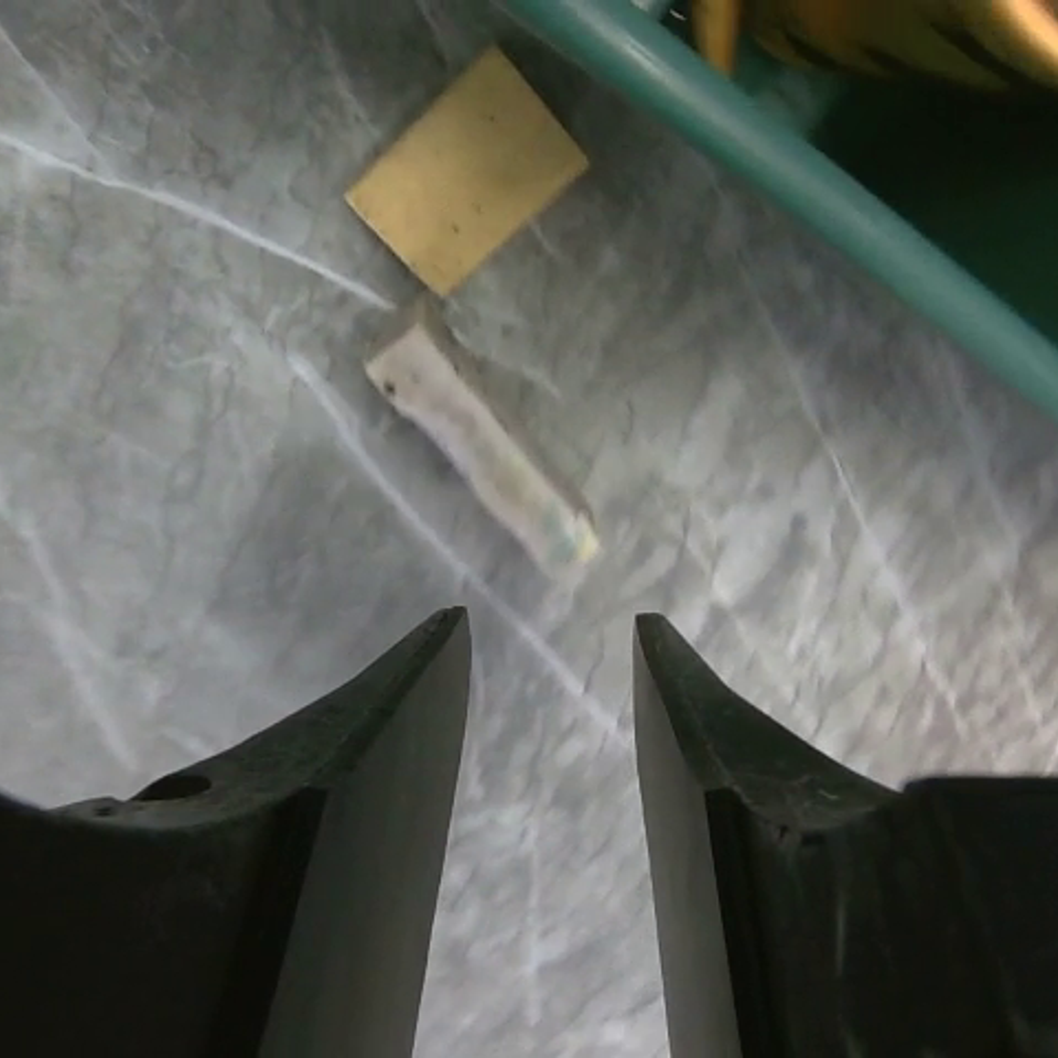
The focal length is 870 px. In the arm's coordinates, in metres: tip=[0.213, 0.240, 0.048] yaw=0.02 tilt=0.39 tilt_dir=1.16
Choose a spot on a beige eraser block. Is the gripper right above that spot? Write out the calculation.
Beige eraser block: at (488, 155)
Where the gripper would land: (534, 580)
Gap right in the picture: about -0.004 m
Gap up in the picture: about 0.073 m
Picture right, in the arm's axes = (cos(yaw), sin(yaw)) = (cos(0.02), sin(0.02)) = (1.000, 0.020)
Picture up, in the arm's axes = (-sin(yaw), cos(yaw)) = (-0.020, 1.000)
Move = gap right * picture right + gap up * picture up = -0.004 * (1.000, 0.020) + 0.073 * (-0.020, 1.000) = (-0.005, 0.073) m
Goal = tip + move = (0.213, 0.240) + (-0.005, 0.073) = (0.208, 0.313) m
Length of the move = sqrt((-0.005)^2 + 0.073^2) = 0.073 m
Lined up (within 0.02 m)? 0.073 >= 0.02, so no
